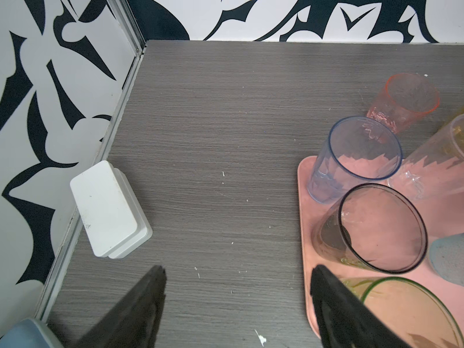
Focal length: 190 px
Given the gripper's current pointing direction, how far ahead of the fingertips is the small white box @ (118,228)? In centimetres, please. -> 16.0 cm
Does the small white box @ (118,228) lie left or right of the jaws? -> left
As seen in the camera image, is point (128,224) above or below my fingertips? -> above
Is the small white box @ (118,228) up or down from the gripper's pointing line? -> down
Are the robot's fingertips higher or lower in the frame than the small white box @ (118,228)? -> lower
